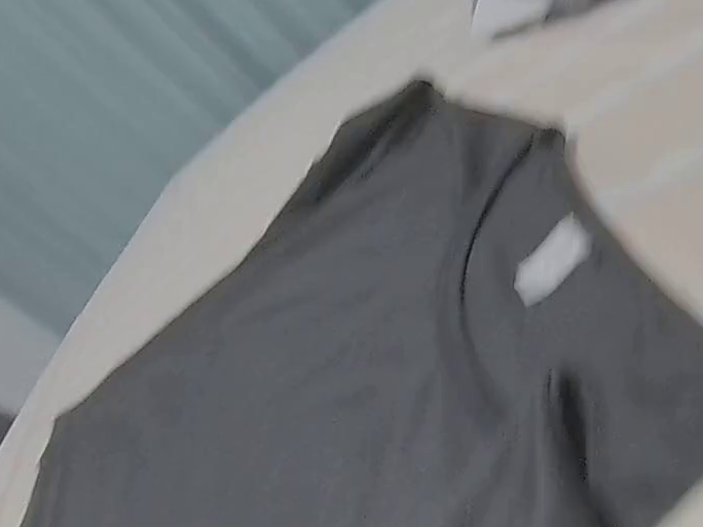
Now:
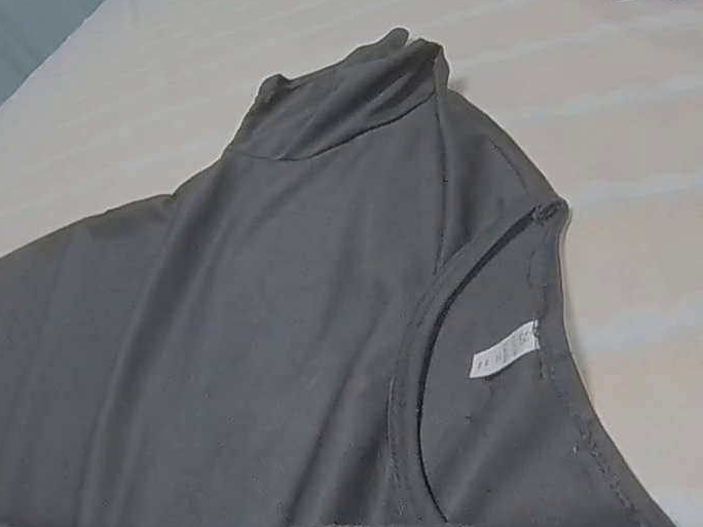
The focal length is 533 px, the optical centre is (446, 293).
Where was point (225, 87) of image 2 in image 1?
[241, 240]
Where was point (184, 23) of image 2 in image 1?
[209, 198]
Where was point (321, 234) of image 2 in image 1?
[324, 350]
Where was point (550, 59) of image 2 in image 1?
[528, 96]
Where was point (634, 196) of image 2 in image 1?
[649, 189]
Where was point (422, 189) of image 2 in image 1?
[418, 269]
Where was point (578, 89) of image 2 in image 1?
[562, 111]
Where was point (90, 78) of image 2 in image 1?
[138, 271]
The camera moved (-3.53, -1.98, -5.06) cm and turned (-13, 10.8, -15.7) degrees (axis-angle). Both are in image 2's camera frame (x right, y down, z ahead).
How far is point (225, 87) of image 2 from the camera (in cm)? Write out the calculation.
In image 1: (241, 240)
Lens distortion: too large to triangulate
Depth by eye ≈ 46.5 cm
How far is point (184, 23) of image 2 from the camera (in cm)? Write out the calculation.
In image 1: (209, 198)
Lens distortion: too large to triangulate
Depth by eye ≈ 67.1 cm
